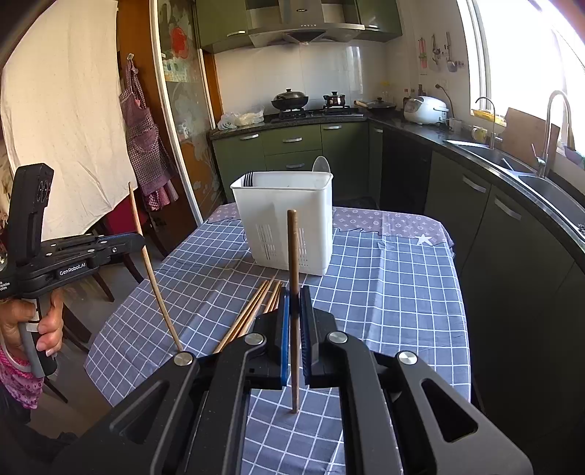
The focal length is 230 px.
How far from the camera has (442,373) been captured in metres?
0.195

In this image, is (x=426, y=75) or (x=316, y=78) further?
(x=316, y=78)

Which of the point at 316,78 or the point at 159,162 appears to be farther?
the point at 316,78

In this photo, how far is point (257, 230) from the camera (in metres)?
0.351

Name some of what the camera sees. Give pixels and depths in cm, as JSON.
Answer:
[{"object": "checked tablecloth", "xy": [384, 292], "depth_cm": 31.9}, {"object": "spoon", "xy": [321, 164], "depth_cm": 30.5}]

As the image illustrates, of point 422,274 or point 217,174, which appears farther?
point 217,174

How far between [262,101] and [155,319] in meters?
2.152

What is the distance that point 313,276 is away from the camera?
1.217 ft

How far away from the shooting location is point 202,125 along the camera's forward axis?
4.885 feet

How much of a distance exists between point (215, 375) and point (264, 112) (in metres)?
2.269

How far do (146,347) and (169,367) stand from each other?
0.320 metres

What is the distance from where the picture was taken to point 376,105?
1.547m

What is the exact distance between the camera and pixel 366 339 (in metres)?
0.260

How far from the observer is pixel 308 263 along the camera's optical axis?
0.358 m

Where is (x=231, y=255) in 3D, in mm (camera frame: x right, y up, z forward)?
(-118, -30, 444)

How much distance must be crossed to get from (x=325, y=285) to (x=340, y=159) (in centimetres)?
163.3

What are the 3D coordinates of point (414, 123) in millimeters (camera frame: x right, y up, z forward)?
(854, 813, 1230)

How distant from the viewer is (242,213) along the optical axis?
0.341 metres
